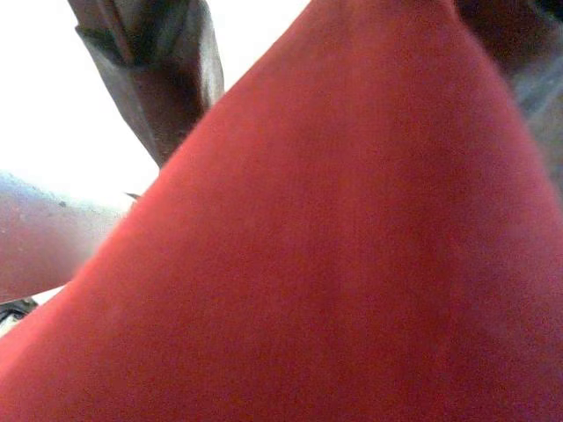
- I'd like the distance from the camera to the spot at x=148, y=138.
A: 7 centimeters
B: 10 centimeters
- A: 7 centimeters
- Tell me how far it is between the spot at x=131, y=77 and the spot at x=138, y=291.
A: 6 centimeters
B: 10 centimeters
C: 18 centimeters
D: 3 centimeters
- D: 3 centimeters
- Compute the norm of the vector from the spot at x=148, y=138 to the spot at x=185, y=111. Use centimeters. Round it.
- 1 centimeter
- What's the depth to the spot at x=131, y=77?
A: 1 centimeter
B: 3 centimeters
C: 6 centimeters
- C: 6 centimeters
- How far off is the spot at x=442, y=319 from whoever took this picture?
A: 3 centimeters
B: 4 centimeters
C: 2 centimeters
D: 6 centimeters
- D: 6 centimeters
